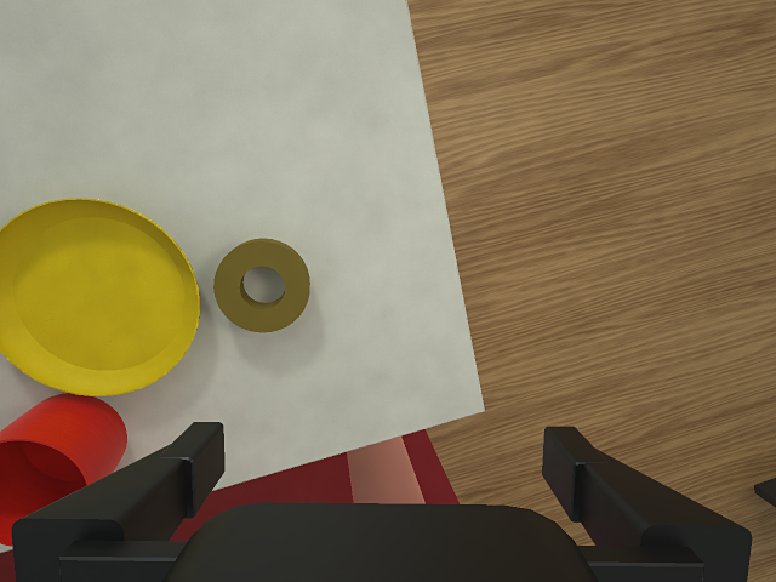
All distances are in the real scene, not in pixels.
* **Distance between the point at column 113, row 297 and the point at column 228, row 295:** 0.085 meters
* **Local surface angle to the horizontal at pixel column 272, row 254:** 0°
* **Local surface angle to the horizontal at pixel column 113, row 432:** 88°
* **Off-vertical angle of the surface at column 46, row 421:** 1°
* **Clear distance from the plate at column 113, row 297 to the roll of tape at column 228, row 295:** 0.011 meters
